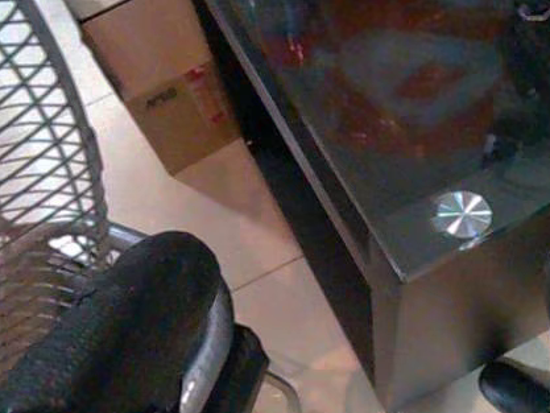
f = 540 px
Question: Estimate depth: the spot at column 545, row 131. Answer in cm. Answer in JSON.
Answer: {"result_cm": 29.8}

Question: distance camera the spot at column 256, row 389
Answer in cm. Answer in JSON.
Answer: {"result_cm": 39.9}

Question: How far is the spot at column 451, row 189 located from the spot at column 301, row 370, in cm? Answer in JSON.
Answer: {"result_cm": 53.6}

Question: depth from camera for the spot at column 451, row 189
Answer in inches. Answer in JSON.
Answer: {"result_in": 11.5}

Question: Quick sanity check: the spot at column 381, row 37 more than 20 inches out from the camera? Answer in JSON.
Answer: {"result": false}

